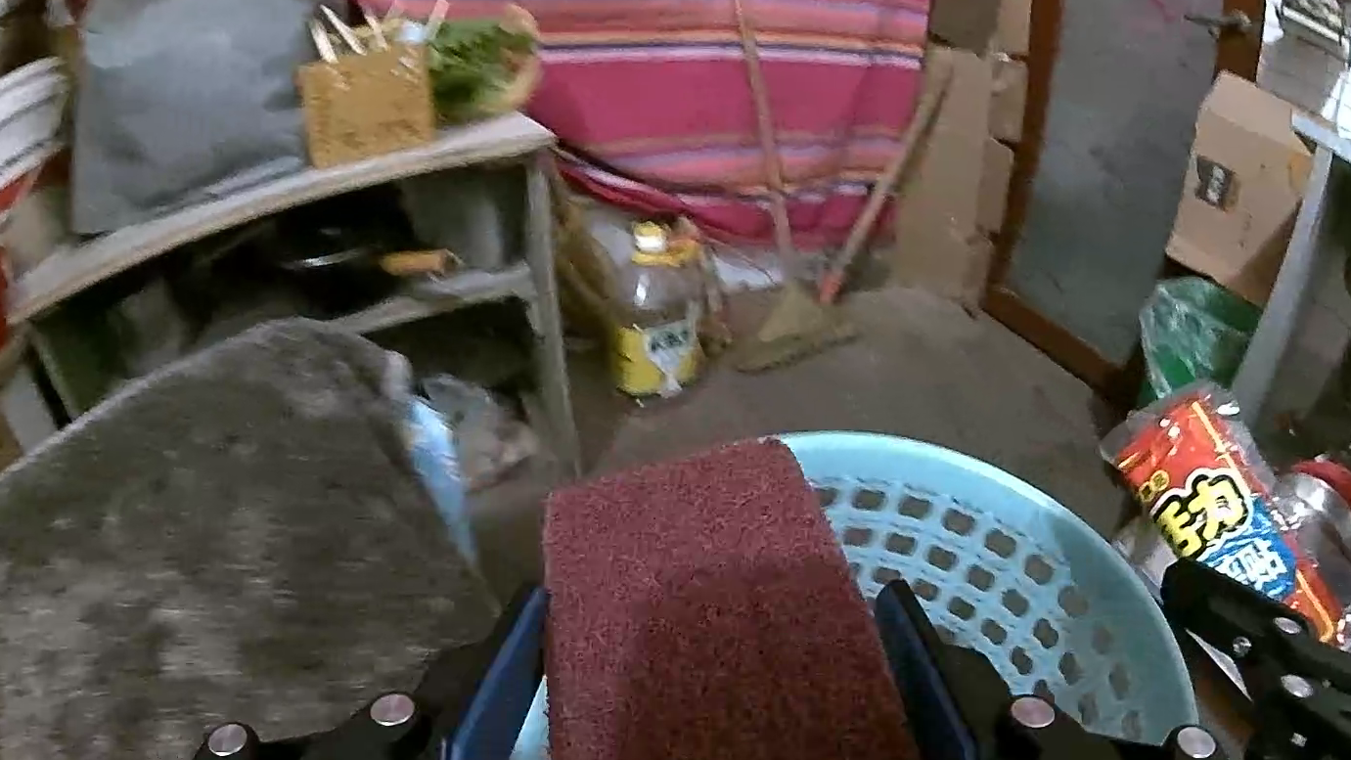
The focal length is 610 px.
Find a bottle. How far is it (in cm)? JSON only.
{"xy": [658, 359], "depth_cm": 103.1}
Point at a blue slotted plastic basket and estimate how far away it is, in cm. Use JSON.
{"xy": [1012, 576], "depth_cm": 25.9}
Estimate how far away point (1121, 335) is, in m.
1.163
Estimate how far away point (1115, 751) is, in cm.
6.2
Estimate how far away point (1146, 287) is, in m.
1.061
